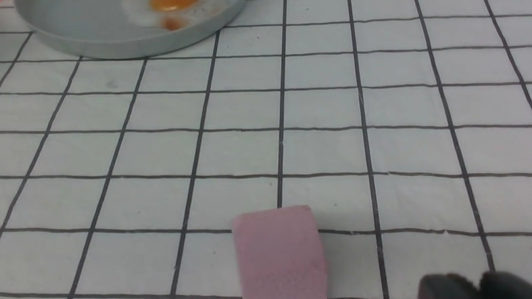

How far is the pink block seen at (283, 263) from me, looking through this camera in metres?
Around 0.247 meters.
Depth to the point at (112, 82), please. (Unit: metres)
Depth: 0.412 meters.
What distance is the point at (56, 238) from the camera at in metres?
Close to 0.308 meters.
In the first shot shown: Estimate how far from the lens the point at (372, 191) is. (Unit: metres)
Somewhere near 0.323 meters.
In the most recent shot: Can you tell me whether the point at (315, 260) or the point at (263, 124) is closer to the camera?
That's the point at (315, 260).
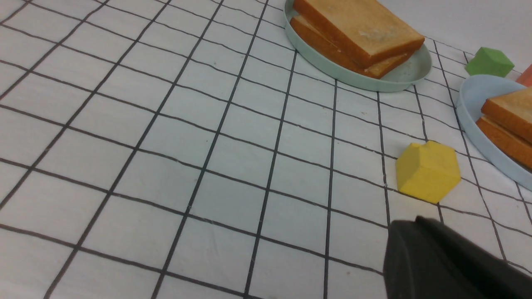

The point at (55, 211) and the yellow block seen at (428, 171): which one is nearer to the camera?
That would be the point at (55, 211).
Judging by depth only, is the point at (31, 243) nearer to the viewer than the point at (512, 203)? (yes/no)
Yes.
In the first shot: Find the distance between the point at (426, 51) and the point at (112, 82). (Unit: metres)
Straight line: 0.212 meters.
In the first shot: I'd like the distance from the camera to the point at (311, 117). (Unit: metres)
About 0.372 meters.
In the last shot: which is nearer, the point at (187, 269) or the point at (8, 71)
That's the point at (187, 269).
